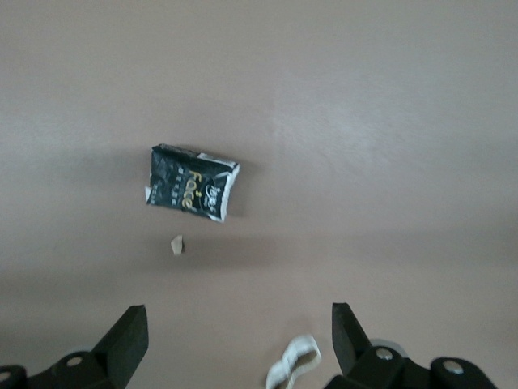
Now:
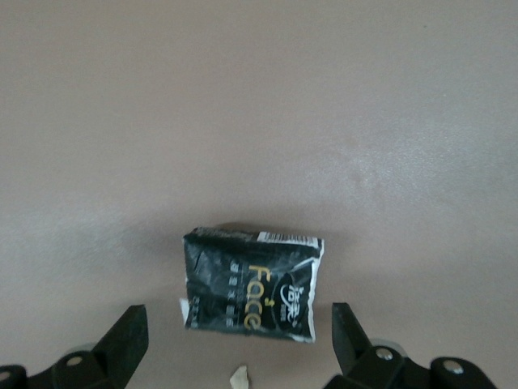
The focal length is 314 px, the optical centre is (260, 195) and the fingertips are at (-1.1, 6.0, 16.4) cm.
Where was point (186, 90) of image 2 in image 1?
[165, 45]
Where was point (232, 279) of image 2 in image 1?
[178, 177]
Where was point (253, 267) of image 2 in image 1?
[192, 171]
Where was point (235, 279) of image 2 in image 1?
[180, 177]
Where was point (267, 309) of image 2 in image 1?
[196, 197]
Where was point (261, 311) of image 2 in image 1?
[193, 198]
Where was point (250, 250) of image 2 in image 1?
[191, 161]
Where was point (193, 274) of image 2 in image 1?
[155, 171]
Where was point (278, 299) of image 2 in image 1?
[203, 192]
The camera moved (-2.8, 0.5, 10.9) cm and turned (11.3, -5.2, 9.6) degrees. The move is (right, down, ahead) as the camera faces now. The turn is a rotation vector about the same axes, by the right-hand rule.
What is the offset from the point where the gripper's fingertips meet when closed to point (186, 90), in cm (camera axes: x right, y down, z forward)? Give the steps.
In image 1: (165, 45)
Lens distortion: small
Corrected for the turn = (165, 45) rotated by (-11.3, 5.2, -9.6) degrees = (184, 131)
Parallax in y = 131 − 90 = 41 px
Pixels from centre = 131 − 195 = -64 px
Depth = (focal length × move down − pixels from centre × move ahead) ÷ parallax = (314 × 0.5 − (-64) × 10.9) ÷ 41 = (157 − (-697.6)) ÷ 41 = 854.6 ÷ 41 = 20.8 cm
Right of the camera = (x − centre x) × depth ÷ focal length = (186 − 260) × 20.8 ÷ 314 = -4.9 cm
Down from the camera = (y − centre y) × depth ÷ focal length = (90 − 195) × 20.8 ÷ 314 = -7.0 cm
Offset = (right, down, depth) − fingertips = (-4.9, -7.0, 20.8) − (-1.1, 6.0, 16.4) = (-3.8, -13.0, 4.4) cm
Between the fingers? no
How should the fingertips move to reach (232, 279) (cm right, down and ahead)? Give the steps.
In image 1: (178, 177)
Lens distortion: small
Corrected for the turn = (178, 177) rotated by (-11.3, 5.2, -9.6) degrees = (210, 250)
Parallax in y = 250 − 279 = -29 px
Pixels from centre = 250 − 195 = 55 px
Depth = (focal length × move down − pixels from centre × move ahead) ÷ parallax = (314 × 0.5 − 55 × 10.9) ÷ (-29) = (157 − 599.5) ÷ (-29) = -442.5 ÷ (-29) = 15.3 cm
Right of the camera = (x − centre x) × depth ÷ focal length = (232 − 260) × 15.3 ÷ 314 = -1.4 cm
Down from the camera = (y − centre y) × depth ÷ focal length = (279 − 195) × 15.3 ÷ 314 = 4.1 cm
Offset = (right, down, depth) − fingertips = (-1.4, 4.1, 15.3) − (-1.1, 6.0, 16.4) = (-0.3, -1.9, -1.1) cm
Between the fingers? no
